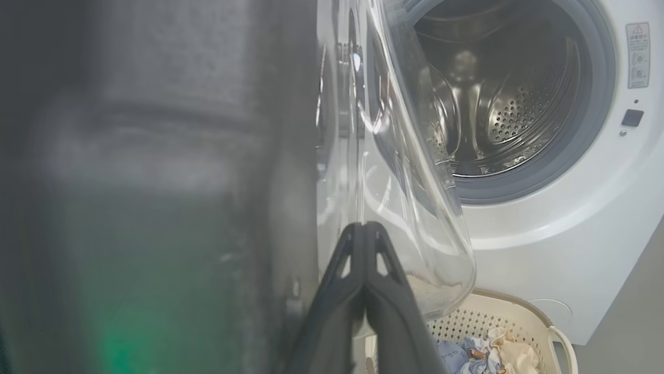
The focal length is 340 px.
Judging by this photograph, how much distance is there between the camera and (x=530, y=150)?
18.49 inches

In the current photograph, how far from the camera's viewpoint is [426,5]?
392mm

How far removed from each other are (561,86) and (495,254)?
278 millimetres

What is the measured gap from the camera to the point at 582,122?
0.413 metres

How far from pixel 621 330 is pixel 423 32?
2.322ft

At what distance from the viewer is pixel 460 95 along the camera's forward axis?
1.539 ft

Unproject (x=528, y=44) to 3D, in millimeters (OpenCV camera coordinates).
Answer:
(250, -183, 399)

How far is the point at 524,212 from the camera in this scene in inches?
19.81

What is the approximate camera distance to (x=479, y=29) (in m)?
0.409

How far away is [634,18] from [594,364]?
589 mm

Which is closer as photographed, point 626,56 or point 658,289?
point 626,56

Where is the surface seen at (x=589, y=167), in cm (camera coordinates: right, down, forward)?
(36.4, -2.7, 44.0)

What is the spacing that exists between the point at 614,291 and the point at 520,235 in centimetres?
18.8

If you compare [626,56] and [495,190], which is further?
[495,190]

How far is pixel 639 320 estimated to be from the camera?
2.102ft

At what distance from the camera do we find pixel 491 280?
22.34 inches

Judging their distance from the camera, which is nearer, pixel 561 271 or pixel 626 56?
pixel 626 56

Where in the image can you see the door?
(140, 138)
